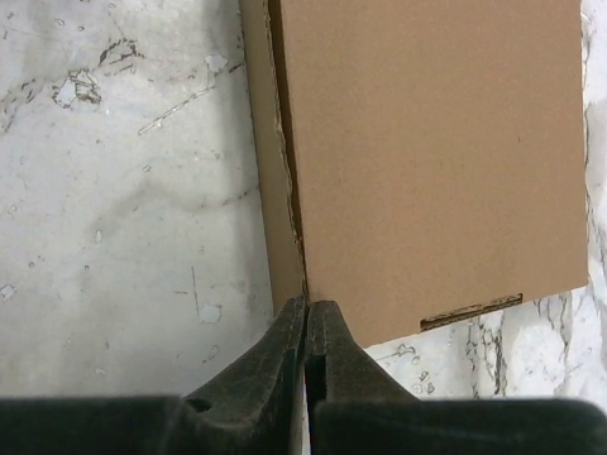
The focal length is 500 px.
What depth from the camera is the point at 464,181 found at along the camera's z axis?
171 millimetres

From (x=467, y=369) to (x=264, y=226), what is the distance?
0.387 ft

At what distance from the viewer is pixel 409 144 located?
0.160 m

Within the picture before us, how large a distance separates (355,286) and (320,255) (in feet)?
0.052

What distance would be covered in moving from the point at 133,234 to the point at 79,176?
0.023 meters

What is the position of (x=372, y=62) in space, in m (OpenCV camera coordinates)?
(0.021, -0.050, 0.153)

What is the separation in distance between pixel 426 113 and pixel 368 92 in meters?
0.023

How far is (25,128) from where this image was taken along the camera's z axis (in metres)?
0.144

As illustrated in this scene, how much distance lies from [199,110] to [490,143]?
101 mm

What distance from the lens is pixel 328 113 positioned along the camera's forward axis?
14.7cm

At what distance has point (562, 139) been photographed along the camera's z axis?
19.1 cm

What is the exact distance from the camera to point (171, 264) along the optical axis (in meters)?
0.162

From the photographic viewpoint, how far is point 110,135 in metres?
0.153

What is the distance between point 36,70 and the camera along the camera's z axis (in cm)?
14.5

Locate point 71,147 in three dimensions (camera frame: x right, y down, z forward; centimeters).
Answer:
(-6.7, -2.3, 14.9)

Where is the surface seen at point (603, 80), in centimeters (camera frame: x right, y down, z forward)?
(15.7, -7.7, 25.2)

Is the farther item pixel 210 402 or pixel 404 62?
pixel 404 62

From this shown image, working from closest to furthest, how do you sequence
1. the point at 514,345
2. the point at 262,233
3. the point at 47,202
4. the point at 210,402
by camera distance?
1. the point at 210,402
2. the point at 47,202
3. the point at 262,233
4. the point at 514,345

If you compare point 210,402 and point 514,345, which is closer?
point 210,402

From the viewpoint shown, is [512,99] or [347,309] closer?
[347,309]

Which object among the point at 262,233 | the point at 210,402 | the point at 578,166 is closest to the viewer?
the point at 210,402

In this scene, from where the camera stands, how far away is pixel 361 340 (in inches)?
6.17

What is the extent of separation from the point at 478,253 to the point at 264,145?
0.084m
